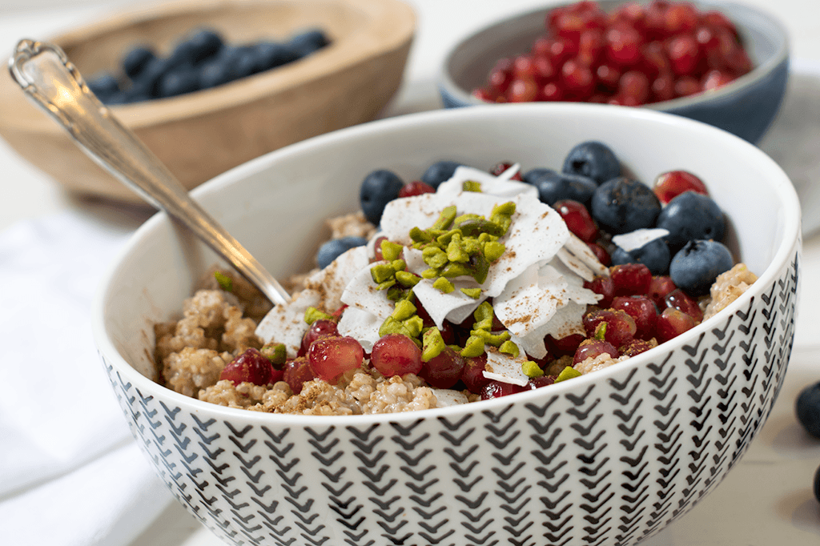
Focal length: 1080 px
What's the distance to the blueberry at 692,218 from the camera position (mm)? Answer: 234 millimeters
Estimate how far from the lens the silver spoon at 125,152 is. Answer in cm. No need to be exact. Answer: 26 centimeters
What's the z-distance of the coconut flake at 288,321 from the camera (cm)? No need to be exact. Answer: 23 centimeters
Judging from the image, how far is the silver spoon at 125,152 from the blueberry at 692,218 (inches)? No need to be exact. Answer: 5 inches
